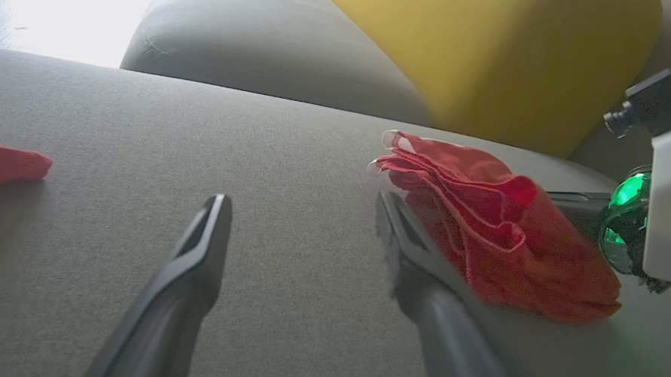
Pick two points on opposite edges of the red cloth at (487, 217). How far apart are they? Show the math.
Physical size: about 18.8 cm
Opposite edges: (414, 136), (581, 320)
Size in pixels = sqrt((581 - 414)^2 + (320 - 136)^2) = 248 px
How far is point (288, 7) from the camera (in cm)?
88.8
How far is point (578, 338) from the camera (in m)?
0.26
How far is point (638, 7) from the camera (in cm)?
60.9
